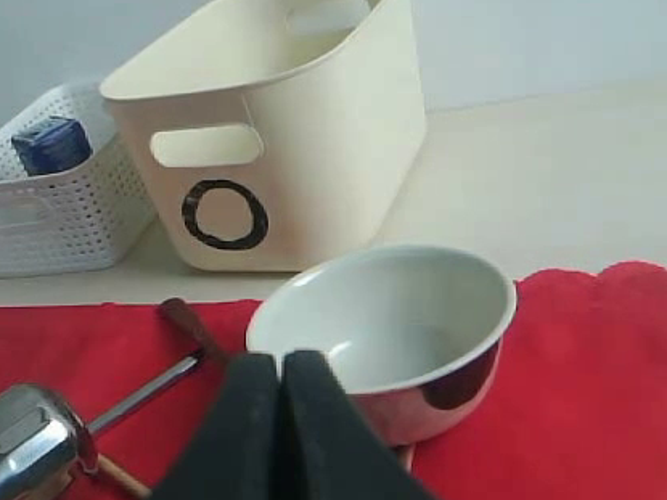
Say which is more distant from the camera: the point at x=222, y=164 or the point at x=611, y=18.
The point at x=611, y=18.

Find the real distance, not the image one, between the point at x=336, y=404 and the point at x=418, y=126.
0.564 metres.

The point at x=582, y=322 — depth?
0.434 metres.

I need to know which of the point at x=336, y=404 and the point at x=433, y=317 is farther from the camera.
The point at x=433, y=317.

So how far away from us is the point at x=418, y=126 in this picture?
0.647 metres.

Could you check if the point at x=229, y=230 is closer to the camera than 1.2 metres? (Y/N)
Y.

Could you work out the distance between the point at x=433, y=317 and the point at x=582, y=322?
0.081 metres.

